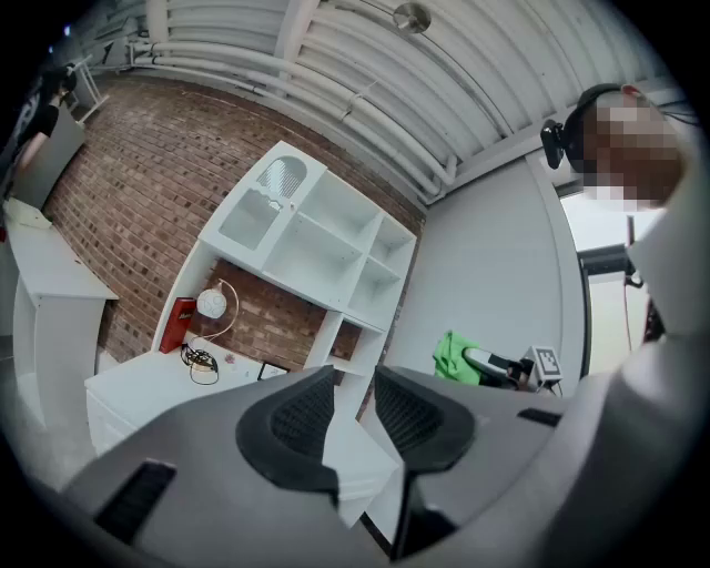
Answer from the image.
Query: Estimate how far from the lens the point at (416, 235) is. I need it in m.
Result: 1.555 m
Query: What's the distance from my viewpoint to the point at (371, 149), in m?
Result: 1.192 m
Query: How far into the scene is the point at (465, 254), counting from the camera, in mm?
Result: 1089 mm
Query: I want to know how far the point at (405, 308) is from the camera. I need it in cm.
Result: 136.0 cm
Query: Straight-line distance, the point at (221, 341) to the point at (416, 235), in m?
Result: 1.759 m
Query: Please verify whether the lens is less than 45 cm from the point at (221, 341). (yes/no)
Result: No
